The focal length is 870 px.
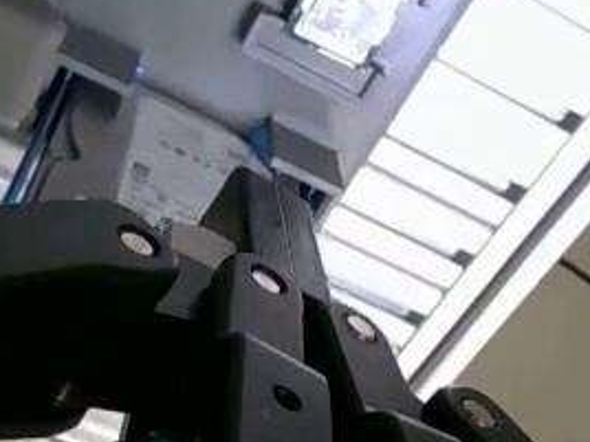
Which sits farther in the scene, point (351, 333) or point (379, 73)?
point (379, 73)

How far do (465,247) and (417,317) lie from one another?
0.045 m

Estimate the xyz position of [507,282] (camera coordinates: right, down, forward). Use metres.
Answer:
(0.100, 0.030, 0.423)

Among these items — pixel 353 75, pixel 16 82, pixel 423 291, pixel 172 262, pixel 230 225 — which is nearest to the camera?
pixel 172 262

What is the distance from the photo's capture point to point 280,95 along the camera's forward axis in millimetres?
362

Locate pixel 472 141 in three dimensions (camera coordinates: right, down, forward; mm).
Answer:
(76, -34, 388)

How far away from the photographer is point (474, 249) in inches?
16.38

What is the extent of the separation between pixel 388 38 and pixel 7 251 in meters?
0.277

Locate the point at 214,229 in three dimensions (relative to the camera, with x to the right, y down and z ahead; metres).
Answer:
(-0.014, 0.002, 0.149)

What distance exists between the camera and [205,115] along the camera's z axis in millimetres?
364

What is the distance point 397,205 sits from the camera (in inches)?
15.80

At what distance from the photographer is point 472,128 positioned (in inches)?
15.12

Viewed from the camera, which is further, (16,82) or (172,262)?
(16,82)

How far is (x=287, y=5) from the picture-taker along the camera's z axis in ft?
1.128

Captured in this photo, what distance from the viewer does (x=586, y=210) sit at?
1.336 feet

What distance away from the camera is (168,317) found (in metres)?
0.112

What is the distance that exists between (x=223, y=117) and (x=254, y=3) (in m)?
0.049

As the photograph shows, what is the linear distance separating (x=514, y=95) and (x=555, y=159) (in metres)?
0.038

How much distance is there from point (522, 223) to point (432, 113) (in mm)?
73

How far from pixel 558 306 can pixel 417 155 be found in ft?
3.683

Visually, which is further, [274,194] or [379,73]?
[379,73]

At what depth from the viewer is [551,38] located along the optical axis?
367mm

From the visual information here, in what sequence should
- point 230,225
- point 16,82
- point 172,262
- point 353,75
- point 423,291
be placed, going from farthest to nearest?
point 423,291
point 353,75
point 16,82
point 230,225
point 172,262
